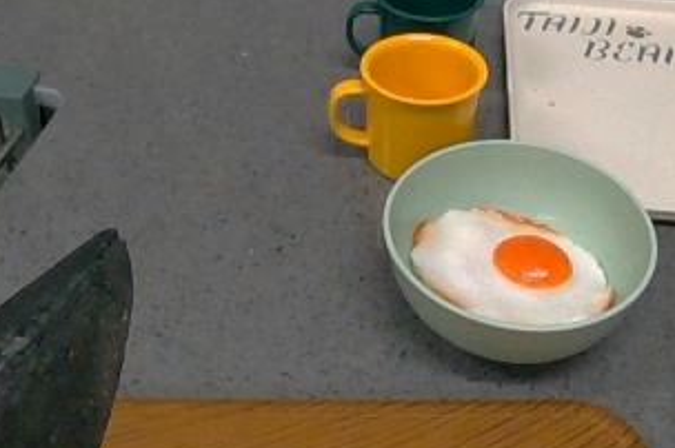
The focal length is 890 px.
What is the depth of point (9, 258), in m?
0.480
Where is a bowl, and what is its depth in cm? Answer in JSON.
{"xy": [542, 182], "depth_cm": 49.2}
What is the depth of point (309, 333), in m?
0.445
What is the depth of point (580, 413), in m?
0.399
